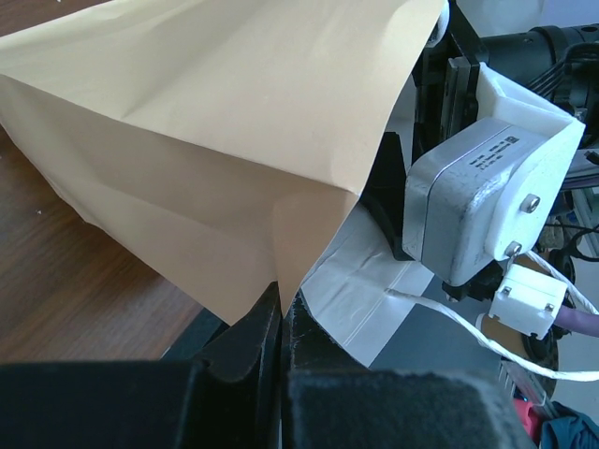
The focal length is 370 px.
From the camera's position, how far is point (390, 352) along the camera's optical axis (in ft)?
1.671

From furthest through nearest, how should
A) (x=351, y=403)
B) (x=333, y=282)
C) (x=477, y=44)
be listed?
1. (x=333, y=282)
2. (x=477, y=44)
3. (x=351, y=403)

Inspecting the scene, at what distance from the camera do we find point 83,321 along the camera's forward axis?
0.290 meters

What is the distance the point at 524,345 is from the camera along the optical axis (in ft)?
1.937

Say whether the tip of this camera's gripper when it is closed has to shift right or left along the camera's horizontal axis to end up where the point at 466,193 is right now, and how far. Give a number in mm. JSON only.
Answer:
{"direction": "right", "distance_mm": 51}

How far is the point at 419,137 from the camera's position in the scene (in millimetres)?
184

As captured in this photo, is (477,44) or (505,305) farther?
(477,44)

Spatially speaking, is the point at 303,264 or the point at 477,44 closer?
the point at 303,264

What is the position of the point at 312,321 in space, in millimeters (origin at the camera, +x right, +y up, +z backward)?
(2, -26, -100)

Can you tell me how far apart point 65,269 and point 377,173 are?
0.252 metres

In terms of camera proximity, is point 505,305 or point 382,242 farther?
point 382,242

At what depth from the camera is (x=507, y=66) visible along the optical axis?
0.518 feet

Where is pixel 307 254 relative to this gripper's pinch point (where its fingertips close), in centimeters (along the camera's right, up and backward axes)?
(0.9, 1.6, 4.2)

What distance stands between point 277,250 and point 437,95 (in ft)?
0.370

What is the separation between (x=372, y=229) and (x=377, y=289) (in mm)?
34

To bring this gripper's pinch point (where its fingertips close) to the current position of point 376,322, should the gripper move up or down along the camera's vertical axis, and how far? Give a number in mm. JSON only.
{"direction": "down", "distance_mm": 28}

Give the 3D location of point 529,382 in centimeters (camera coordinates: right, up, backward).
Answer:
(45.3, -31.3, -73.1)

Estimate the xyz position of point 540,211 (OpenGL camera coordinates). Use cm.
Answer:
(7.6, 0.5, -11.6)

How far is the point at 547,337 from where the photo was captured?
603 millimetres

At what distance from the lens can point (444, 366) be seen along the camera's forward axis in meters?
0.591

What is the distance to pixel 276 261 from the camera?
12.0 centimetres

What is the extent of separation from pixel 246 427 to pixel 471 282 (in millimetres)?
98

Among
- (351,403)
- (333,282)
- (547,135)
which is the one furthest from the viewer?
(333,282)

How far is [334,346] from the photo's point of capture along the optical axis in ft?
0.272

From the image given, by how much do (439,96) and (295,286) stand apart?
0.118m

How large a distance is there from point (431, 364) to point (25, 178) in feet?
1.862

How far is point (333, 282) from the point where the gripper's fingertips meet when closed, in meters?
0.052
